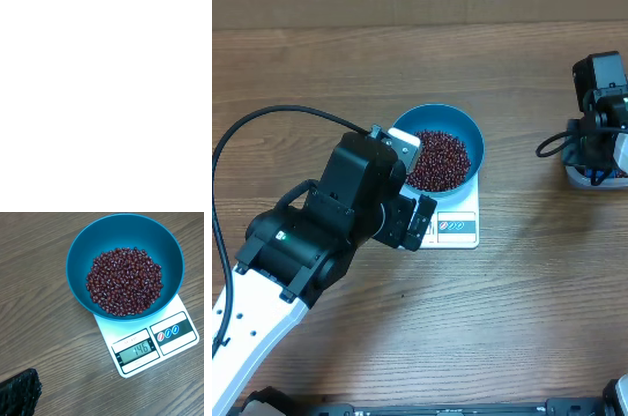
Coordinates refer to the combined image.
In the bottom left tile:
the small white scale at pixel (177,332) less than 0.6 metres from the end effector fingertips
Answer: yep
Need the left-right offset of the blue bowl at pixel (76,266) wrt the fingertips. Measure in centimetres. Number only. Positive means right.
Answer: -8.3
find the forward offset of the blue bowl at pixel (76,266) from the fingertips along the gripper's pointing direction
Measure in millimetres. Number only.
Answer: 221
